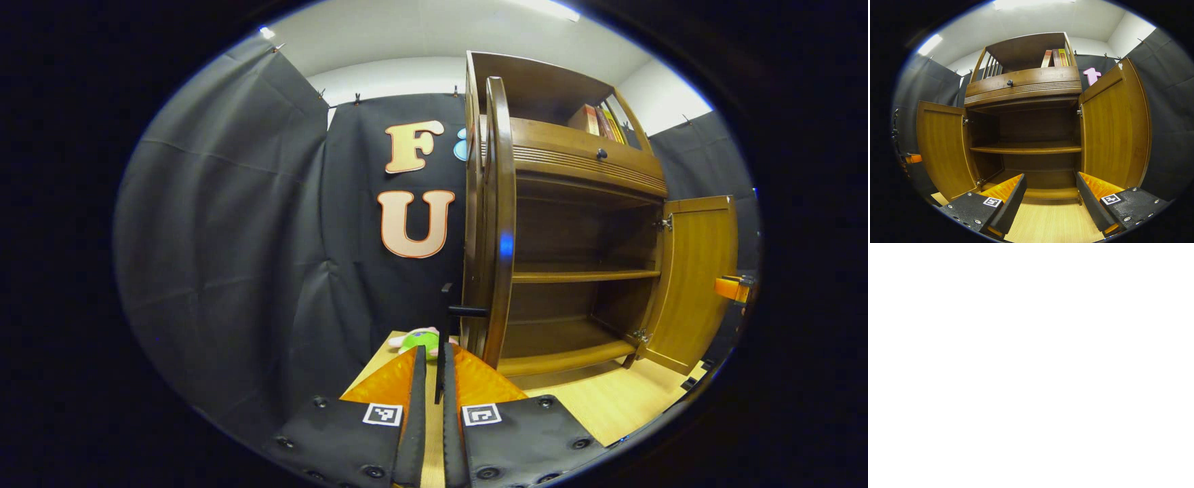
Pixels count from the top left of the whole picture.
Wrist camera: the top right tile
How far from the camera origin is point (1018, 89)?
1.375ft

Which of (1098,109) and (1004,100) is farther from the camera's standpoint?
(1004,100)

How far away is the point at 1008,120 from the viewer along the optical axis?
87.9cm

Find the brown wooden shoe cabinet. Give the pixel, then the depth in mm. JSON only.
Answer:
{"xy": [1022, 86], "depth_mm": 417}

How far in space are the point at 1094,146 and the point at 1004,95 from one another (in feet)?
1.296

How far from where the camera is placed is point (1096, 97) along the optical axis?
24.7 centimetres

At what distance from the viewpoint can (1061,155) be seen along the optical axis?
80.2 centimetres

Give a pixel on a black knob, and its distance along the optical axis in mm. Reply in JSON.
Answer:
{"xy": [1009, 83], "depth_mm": 414}

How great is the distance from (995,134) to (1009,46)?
30.95 inches

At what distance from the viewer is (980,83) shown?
18.56 inches

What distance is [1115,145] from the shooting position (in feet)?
0.552

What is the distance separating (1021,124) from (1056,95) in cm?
51.8

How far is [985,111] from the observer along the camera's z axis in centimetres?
62.8

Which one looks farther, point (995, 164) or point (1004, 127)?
point (1004, 127)

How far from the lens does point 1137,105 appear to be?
10.1 cm

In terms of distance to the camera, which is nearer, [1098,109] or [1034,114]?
[1098,109]

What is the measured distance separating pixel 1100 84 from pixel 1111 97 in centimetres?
5.6

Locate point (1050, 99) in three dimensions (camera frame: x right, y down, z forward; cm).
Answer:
(6.9, -9.4, 39.9)

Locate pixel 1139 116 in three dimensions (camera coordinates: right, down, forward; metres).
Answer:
(0.155, -0.010, 0.098)
